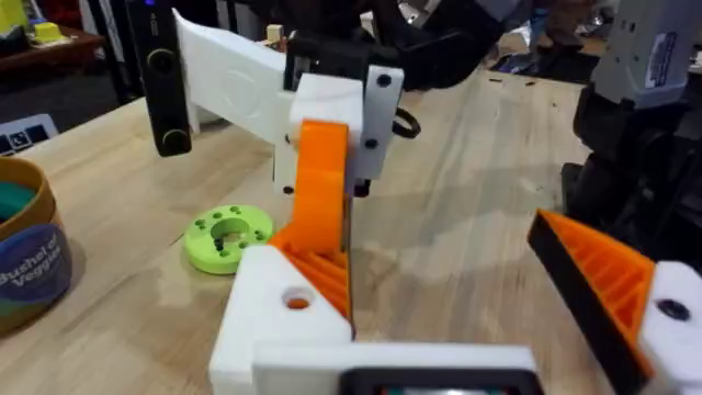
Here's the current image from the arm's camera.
Of the green disc at pixel [228, 237] and the point at [111, 373], which sits deeper in the scene?
green disc at pixel [228, 237]
Of the point at [324, 131] and the point at [23, 191], which sits deeper in the scene?
point at [23, 191]
Of the point at [391, 68] and the point at [53, 335], which sits deeper in the scene?
point at [53, 335]
Of the point at [496, 190] and the point at [261, 109], which sits deeper in the scene?
point at [496, 190]
